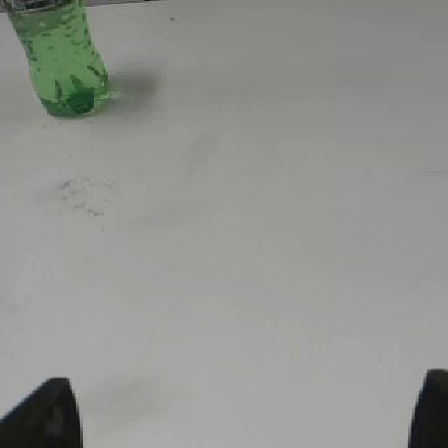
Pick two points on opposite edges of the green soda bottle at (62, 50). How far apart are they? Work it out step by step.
Real size ≈ 5.1 cm
Endpoints: (29, 62), (92, 41)
Apparent size = √((92 - 29)² + (62 - 41)²) = 66 px
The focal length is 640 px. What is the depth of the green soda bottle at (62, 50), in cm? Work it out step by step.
Depth = focal length · real size / apparent size = 640 · 5.1 / 66 = 49.5 cm
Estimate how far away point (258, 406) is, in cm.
37.4
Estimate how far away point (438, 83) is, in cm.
53.4
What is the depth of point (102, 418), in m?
0.38
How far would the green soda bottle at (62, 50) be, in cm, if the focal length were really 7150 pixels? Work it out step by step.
Depth = focal length · real size / apparent size = 7150 · 5.1 / 66 = 552.5 cm
